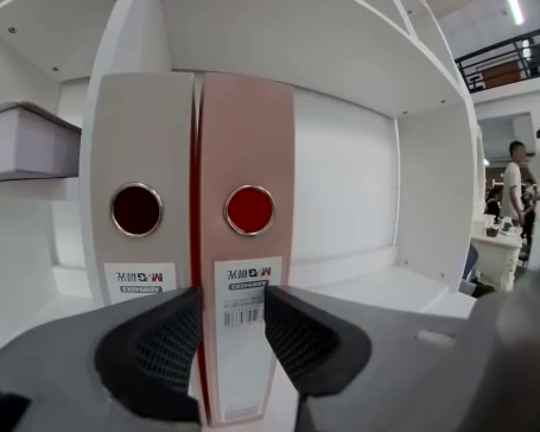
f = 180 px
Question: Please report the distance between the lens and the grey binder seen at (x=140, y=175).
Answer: It's roughly 76 millimetres from the lens.

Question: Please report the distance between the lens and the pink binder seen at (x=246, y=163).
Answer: It's roughly 106 millimetres from the lens.

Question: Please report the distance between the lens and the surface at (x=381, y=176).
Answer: It's roughly 521 millimetres from the lens.

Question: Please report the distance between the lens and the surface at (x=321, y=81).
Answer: It's roughly 349 millimetres from the lens.

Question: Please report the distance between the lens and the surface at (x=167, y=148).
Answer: It's roughly 80 millimetres from the lens.

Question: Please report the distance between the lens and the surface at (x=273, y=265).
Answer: It's roughly 121 millimetres from the lens.

